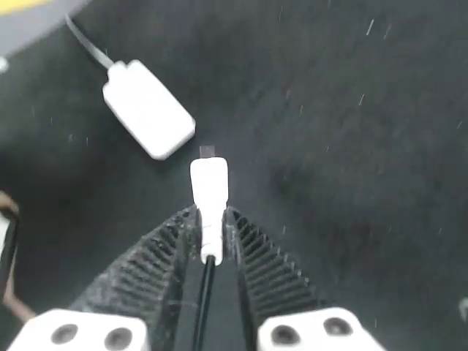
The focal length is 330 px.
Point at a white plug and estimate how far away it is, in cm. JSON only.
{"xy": [208, 183], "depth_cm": 12.8}
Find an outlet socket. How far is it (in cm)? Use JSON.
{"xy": [149, 109], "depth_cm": 18.8}
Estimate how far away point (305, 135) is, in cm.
20.6
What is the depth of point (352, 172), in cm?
20.9
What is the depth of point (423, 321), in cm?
22.0
